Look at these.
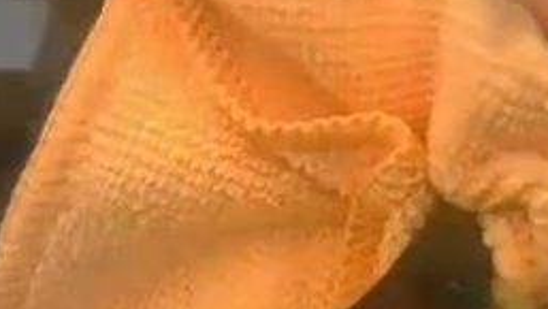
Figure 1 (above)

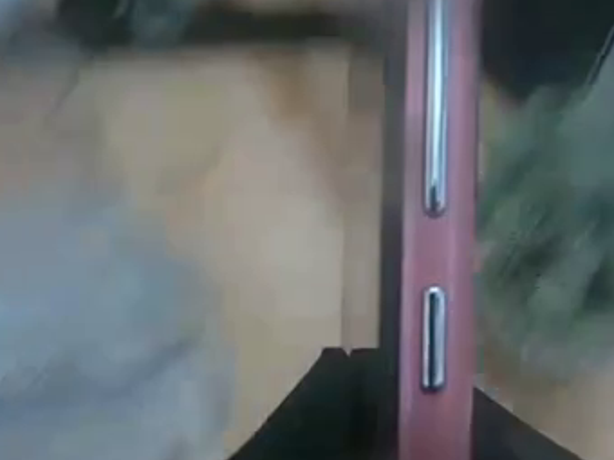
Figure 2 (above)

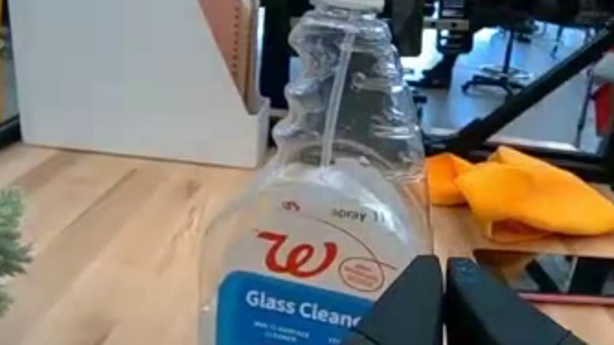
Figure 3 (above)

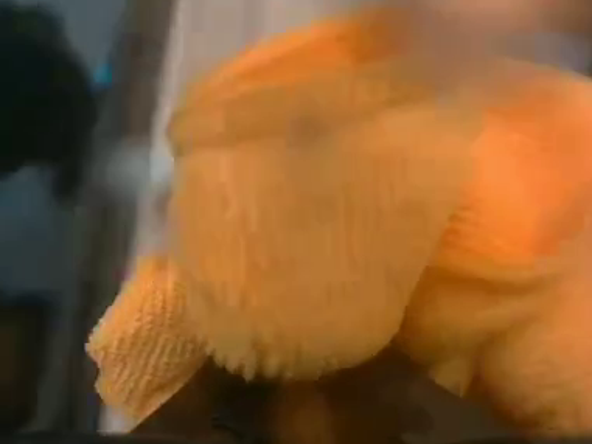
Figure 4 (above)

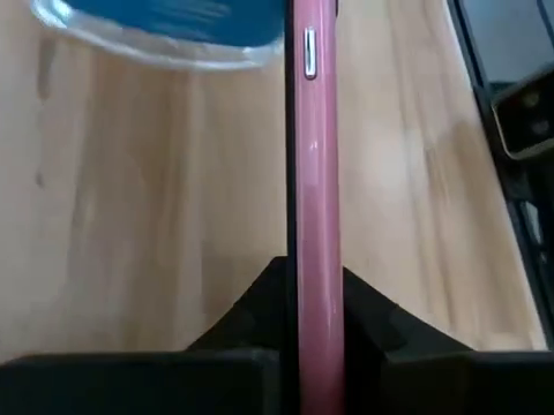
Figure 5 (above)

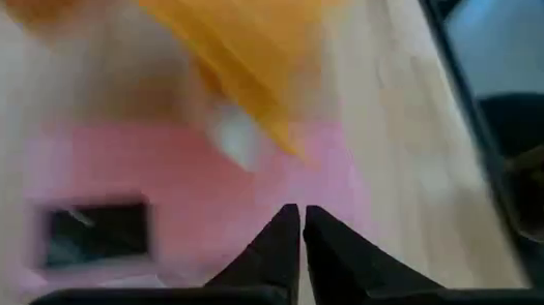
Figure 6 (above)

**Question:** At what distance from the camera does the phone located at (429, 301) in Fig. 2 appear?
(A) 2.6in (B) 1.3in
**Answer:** A

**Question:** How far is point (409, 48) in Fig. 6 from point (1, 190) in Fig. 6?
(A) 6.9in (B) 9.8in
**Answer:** B

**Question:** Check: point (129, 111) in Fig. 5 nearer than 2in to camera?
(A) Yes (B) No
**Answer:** B

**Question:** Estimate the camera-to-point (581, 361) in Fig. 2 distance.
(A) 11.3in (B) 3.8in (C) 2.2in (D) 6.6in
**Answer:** A

